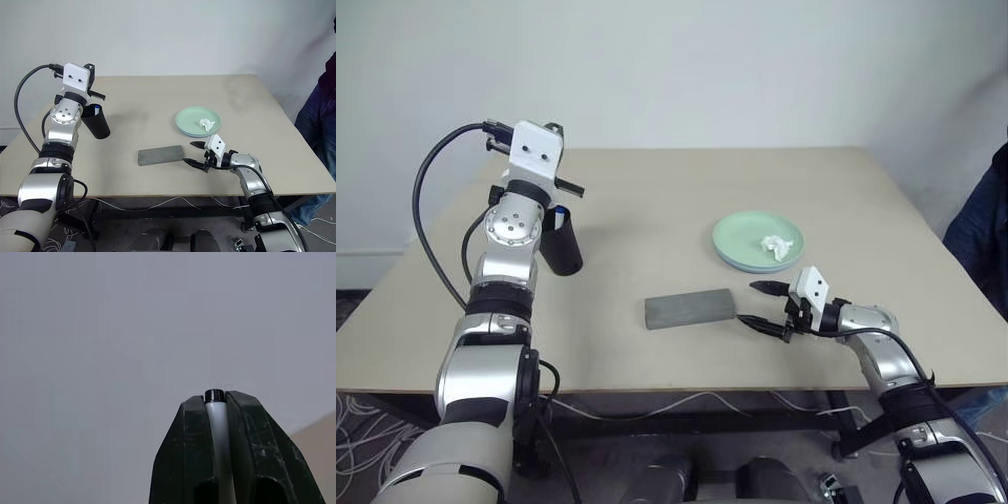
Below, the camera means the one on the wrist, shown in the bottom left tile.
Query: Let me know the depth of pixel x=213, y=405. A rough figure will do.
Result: 89 mm
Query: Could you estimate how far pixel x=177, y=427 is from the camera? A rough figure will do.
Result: 73 mm
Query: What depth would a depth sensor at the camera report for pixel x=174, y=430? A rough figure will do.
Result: 72 mm
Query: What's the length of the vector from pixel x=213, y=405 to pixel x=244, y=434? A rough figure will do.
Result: 21 mm
